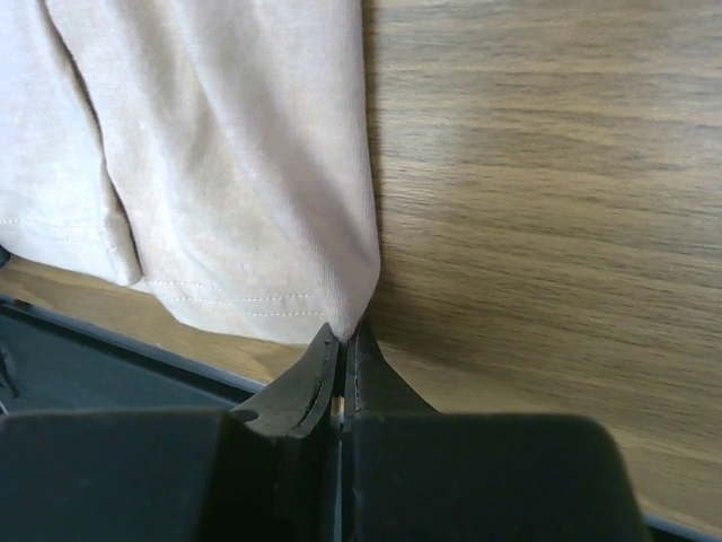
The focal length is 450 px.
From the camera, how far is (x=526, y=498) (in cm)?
3.0

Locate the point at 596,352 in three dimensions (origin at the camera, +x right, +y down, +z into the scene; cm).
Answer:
(6.4, 2.2, 12.2)

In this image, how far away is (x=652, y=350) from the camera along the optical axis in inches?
4.54

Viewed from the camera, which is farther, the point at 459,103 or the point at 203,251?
the point at 203,251

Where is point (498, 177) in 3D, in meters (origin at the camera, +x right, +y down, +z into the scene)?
(0.033, -0.024, 0.110)

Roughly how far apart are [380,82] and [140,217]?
0.106m

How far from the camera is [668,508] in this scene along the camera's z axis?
5.45 inches

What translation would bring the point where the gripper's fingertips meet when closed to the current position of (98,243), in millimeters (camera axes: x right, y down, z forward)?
(-101, -32, 28)

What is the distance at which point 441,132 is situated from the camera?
0.110m

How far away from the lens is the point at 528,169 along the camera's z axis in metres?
0.106

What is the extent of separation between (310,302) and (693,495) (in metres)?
0.131

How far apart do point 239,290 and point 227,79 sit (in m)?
0.070

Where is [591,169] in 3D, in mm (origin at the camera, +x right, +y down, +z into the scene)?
(52, -24, 100)

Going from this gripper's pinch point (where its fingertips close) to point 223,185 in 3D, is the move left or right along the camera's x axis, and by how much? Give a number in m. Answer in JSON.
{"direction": "left", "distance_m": 0.039}

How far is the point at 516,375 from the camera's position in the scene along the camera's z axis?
0.449 ft

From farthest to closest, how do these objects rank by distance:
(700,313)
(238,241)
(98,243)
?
(98,243)
(238,241)
(700,313)

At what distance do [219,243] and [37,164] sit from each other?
0.088 metres

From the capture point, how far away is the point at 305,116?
11.8 centimetres

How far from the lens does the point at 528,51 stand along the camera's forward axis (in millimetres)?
94

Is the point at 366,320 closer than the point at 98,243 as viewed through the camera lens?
Yes

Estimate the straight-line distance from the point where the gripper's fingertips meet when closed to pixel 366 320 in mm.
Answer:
7

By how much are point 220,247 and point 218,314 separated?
0.034m

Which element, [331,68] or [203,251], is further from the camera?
[203,251]

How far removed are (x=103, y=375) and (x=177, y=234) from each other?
149mm

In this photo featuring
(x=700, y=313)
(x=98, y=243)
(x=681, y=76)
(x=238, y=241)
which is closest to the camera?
(x=681, y=76)

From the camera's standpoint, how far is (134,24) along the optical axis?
0.122 meters

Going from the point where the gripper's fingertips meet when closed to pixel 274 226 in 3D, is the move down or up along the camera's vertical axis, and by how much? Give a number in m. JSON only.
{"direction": "up", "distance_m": 0.034}
